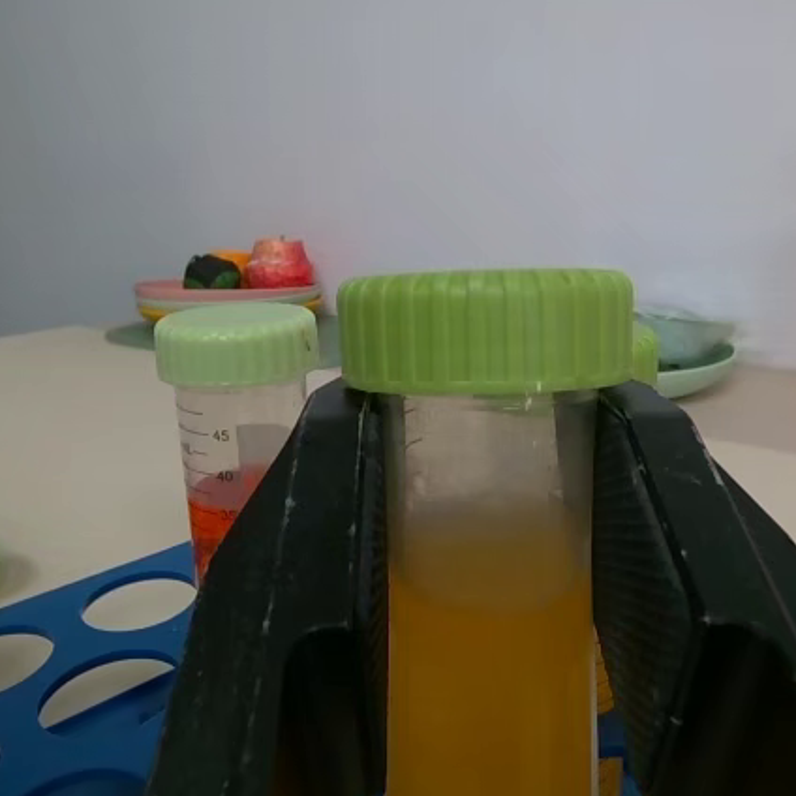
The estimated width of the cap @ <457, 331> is 12 mm.
